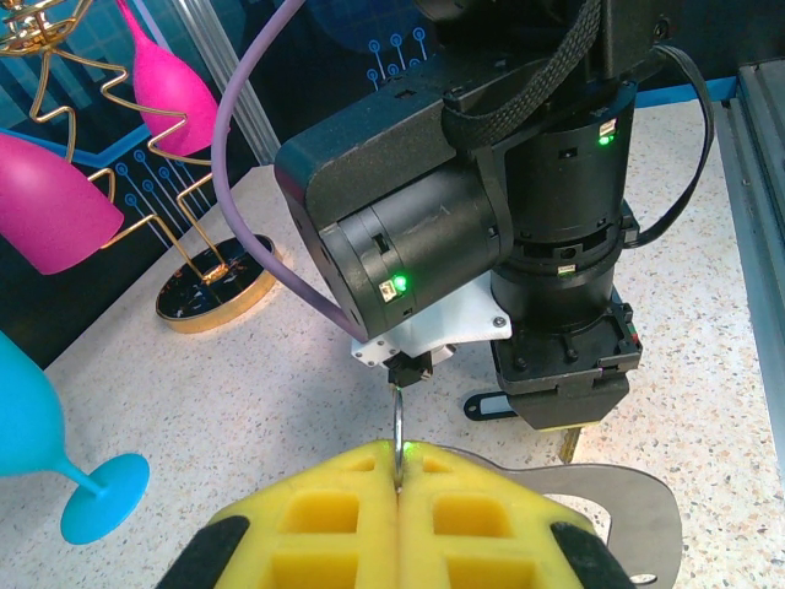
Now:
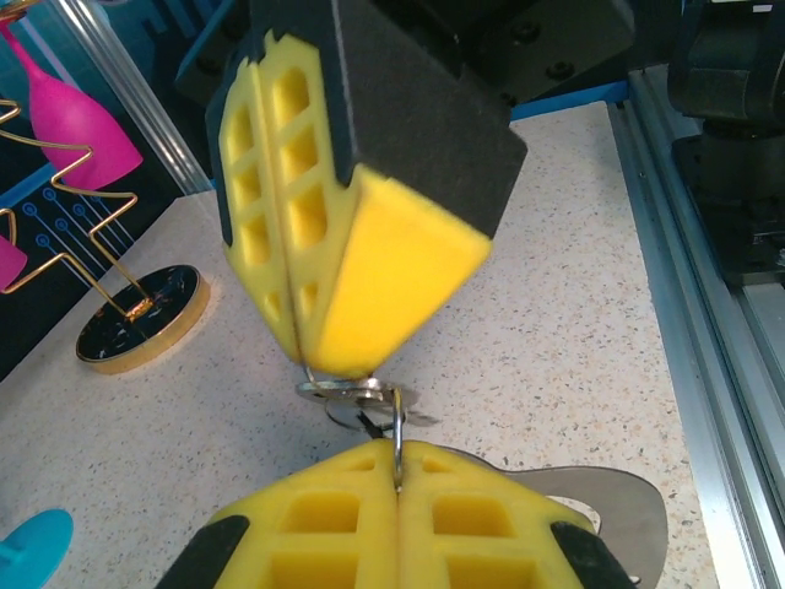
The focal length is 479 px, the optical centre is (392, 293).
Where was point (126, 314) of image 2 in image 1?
[203, 277]
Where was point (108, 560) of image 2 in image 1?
[180, 508]
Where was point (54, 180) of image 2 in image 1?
[151, 145]
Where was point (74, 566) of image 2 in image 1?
[150, 508]
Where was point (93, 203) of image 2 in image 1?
[177, 167]
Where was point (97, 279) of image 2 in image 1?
[177, 238]
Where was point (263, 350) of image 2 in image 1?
[332, 326]
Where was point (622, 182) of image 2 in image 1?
[724, 188]
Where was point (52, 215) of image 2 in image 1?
[140, 176]
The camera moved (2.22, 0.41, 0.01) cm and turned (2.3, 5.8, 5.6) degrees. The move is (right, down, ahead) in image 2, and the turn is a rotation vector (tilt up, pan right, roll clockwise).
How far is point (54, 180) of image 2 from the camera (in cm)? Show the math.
Same point in image 1: (151, 145)
Lens distortion: small
Without the rotation = (151, 145) rotated by (-2.3, -5.8, -5.6) degrees = (77, 185)
Disparity in x = 77 - 54 = 23 px
Pixels from centre = 77 - 392 = -315 px
Depth = (focal length * move right - pixels from centre * move ahead) / disparity = (479 * 2.22 - (-315) * 0.01) / 23 = (1063.38 - (-3.15)) / 23 = 1066.53 / 23 = 46.4 cm
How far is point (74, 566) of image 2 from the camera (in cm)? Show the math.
Same point in image 1: (150, 508)
Lens distortion: small
Without the rotation = (150, 508) rotated by (-2.3, -5.8, -5.6) degrees = (105, 572)
Disparity in x = 105 - 74 = 31 px
Pixels from centre = 105 - 392 = -287 px
Depth = (focal length * move right - pixels from centre * move ahead) / disparity = (479 * 2.22 - (-287) * 0.01) / 31 = (1063.38 - (-2.87)) / 31 = 1066.25 / 31 = 34.4 cm
